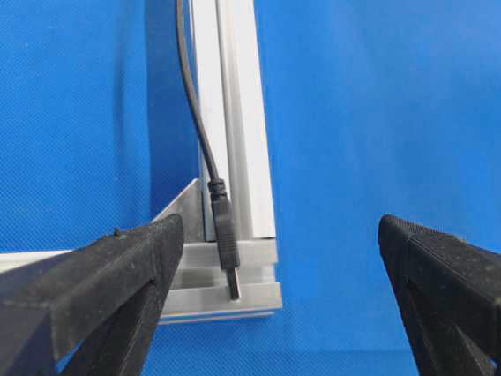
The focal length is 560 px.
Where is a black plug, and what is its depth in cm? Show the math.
Location: (228, 251)
Edge pixels: (216, 179), (236, 300)
Size in the image = sqrt((236 - 216)^2 + (300 - 179)^2) = 123 px
True size: about 4.7 cm
Depth = focal length * true size / size in the image = 560 * 4.7 / 123 = 21.4 cm
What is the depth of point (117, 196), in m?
0.25
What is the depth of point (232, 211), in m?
0.23
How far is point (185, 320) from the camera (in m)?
0.22
